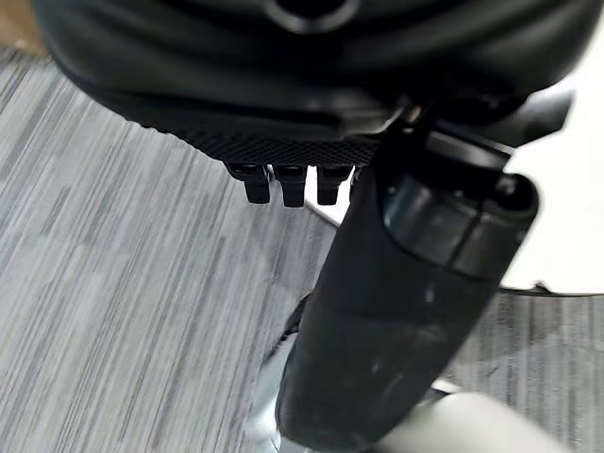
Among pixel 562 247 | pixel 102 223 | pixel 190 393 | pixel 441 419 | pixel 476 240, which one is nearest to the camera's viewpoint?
pixel 476 240

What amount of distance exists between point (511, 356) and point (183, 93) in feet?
2.35

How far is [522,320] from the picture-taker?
1.951 ft

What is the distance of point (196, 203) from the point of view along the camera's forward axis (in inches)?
27.46

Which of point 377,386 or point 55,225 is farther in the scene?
point 55,225

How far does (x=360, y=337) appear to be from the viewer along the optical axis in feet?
0.22

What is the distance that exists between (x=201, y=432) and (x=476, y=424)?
588 millimetres

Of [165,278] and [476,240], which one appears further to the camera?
[165,278]

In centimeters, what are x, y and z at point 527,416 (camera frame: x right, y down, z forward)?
(40.1, 34.1, 54.0)

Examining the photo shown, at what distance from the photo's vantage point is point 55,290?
2.101ft

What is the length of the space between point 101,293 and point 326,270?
74.7cm

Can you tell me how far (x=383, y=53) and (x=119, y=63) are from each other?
0.04 metres

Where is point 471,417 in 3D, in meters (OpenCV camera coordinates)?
(0.068, 0.079, 0.126)

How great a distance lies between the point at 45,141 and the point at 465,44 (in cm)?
107.6

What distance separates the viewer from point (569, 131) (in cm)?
30.3

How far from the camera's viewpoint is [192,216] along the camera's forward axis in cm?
68.7

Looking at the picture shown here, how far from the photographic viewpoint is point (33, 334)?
61.0 cm

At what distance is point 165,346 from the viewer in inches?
23.44

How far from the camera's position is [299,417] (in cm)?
10.6

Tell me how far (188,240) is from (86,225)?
0.848ft

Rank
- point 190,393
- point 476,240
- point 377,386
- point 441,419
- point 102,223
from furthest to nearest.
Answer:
point 102,223, point 190,393, point 441,419, point 377,386, point 476,240

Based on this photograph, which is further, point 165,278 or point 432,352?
point 165,278

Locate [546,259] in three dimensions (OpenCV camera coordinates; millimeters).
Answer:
(213, 20, 264)
